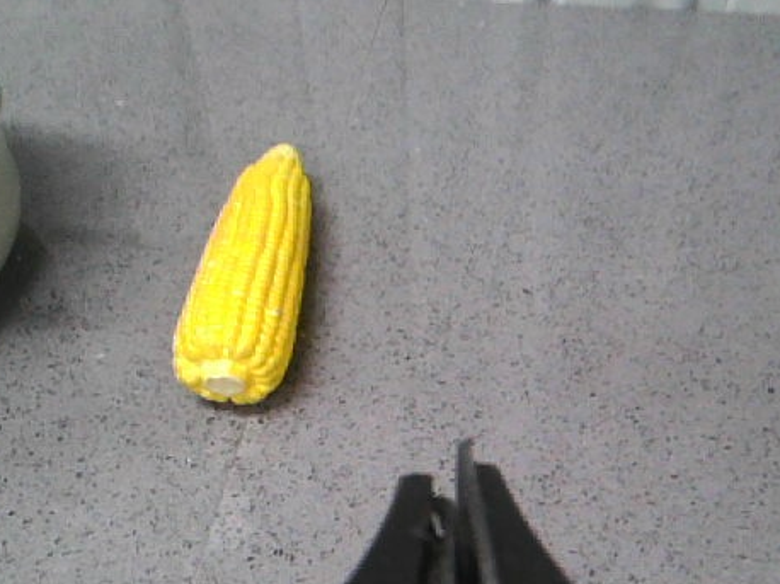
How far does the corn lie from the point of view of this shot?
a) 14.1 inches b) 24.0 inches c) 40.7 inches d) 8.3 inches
a
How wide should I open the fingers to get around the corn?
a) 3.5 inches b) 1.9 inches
b
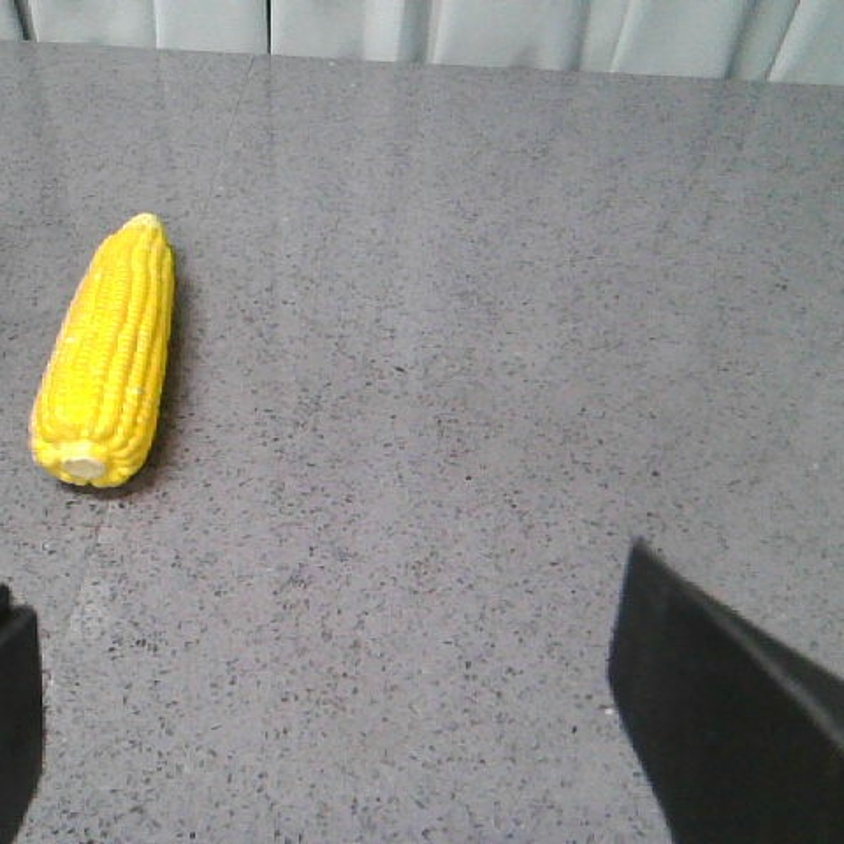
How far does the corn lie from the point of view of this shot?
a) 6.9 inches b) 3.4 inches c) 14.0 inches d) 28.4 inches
c
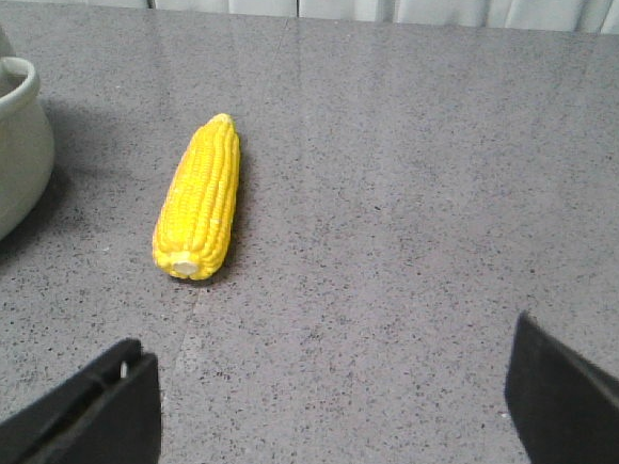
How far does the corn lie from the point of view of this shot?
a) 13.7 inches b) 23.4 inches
a
